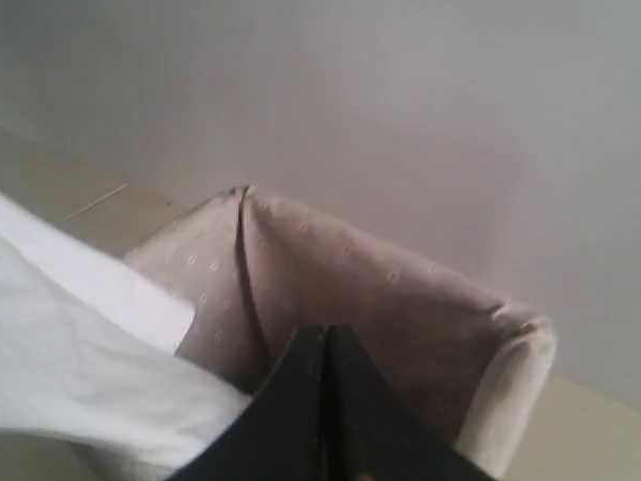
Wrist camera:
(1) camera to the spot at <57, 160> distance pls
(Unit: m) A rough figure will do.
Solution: 1.30 m
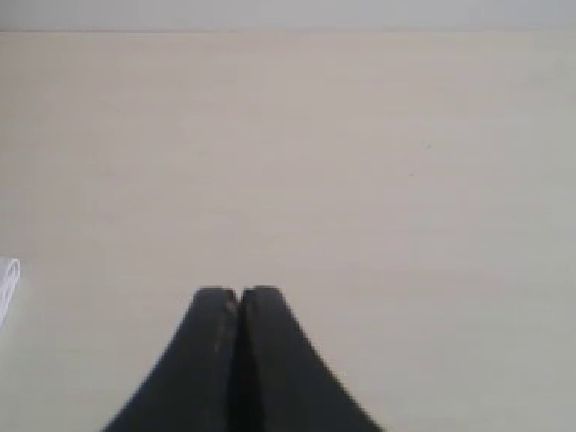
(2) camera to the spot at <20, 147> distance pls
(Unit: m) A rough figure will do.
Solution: 0.50 m
